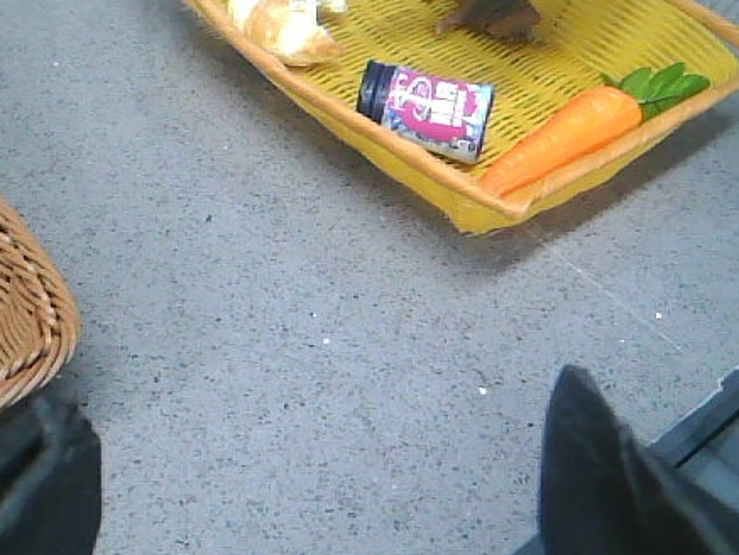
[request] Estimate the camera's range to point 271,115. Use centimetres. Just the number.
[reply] 54.7
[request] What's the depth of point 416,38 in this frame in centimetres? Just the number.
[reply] 62.7
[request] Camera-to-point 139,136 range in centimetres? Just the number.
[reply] 51.6
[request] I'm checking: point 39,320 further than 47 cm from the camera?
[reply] no
